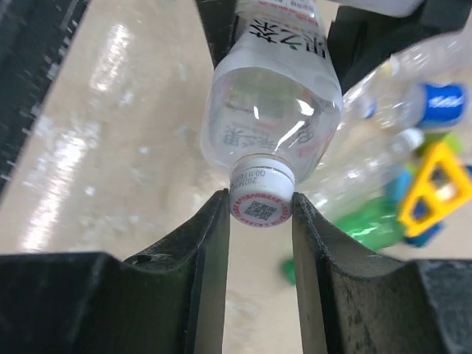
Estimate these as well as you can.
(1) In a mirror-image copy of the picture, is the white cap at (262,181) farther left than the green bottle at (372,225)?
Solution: no
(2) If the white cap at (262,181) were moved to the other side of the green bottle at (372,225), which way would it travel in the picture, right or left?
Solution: right
